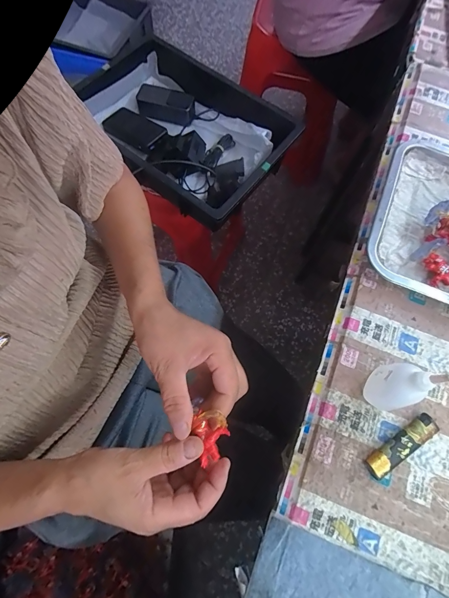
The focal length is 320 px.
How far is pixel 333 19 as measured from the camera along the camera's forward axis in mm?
769

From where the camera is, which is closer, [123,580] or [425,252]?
[425,252]

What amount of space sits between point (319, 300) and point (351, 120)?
828 mm

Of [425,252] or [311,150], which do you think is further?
[311,150]

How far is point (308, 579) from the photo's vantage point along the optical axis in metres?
0.268

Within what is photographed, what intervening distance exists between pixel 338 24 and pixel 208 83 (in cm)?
34.9

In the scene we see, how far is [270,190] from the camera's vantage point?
1.259m

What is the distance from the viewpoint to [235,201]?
61.2 cm

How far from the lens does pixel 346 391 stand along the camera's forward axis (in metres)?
0.324

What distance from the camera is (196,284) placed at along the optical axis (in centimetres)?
54.6

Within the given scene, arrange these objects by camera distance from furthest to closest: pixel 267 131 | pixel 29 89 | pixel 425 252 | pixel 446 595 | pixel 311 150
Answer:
1. pixel 311 150
2. pixel 267 131
3. pixel 425 252
4. pixel 446 595
5. pixel 29 89

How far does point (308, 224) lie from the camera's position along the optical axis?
1168mm

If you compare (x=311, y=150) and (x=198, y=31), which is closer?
(x=311, y=150)

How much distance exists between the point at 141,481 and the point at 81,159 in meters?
0.263

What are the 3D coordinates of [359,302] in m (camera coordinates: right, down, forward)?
(0.149, 0.004, 0.356)

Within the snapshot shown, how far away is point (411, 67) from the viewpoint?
0.501 metres

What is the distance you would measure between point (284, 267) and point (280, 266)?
0.018m

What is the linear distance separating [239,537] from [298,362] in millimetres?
512

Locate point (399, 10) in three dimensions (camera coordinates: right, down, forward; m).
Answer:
(0.413, -0.682, 0.763)

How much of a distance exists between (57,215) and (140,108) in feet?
2.044

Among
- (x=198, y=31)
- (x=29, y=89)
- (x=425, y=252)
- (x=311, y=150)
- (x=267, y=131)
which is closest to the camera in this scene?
(x=29, y=89)

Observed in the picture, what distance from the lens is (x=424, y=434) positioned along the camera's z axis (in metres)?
0.301

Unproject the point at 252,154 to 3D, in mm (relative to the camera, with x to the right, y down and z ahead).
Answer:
(64, -331, 738)
